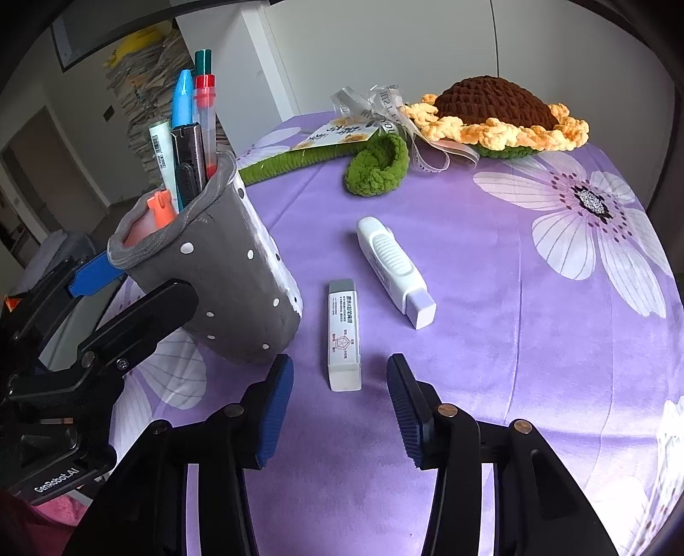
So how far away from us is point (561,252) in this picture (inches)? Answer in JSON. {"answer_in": 5.6}
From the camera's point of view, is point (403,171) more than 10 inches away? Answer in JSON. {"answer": false}
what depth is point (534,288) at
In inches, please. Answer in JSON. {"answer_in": 5.3}
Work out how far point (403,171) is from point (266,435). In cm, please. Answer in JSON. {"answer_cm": 19.5}
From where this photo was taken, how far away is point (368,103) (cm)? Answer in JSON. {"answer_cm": 23.2}
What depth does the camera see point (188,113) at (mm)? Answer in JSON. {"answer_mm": 72}
